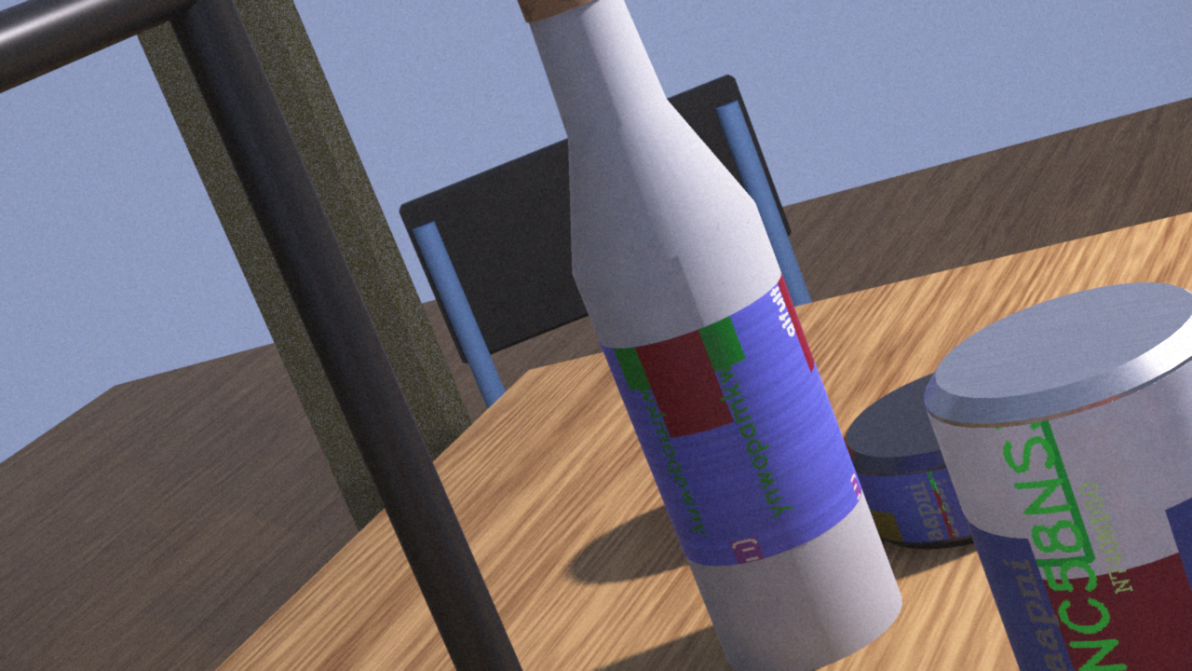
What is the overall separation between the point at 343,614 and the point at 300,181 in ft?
1.147

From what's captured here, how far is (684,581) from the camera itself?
0.700m

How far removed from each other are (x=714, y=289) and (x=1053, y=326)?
150mm

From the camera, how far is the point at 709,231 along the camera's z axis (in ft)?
1.854

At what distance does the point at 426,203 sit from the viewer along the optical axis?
224.5 cm

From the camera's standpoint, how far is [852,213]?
16.386 feet

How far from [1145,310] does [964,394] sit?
4.5cm

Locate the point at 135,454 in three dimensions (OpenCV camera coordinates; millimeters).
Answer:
(-1314, 339, 5511)

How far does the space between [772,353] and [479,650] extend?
12.8cm

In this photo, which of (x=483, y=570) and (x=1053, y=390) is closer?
(x=1053, y=390)

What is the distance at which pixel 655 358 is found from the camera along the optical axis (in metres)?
0.574

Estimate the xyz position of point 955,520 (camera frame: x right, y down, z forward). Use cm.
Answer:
(11.8, 6.1, 63.3)

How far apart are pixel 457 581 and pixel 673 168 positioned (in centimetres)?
13.9

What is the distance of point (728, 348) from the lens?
1.871ft

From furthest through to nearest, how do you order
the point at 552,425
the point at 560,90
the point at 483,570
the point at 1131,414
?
the point at 552,425, the point at 483,570, the point at 560,90, the point at 1131,414

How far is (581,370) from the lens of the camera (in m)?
1.017

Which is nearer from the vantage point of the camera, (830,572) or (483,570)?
(830,572)

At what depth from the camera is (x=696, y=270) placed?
0.564 metres

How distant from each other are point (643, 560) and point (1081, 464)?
1.149 feet

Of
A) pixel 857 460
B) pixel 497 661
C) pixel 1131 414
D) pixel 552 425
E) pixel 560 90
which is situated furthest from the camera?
pixel 552 425

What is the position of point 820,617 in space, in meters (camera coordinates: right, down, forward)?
(0.069, 0.086, 0.592)

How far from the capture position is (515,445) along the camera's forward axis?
93.5 cm
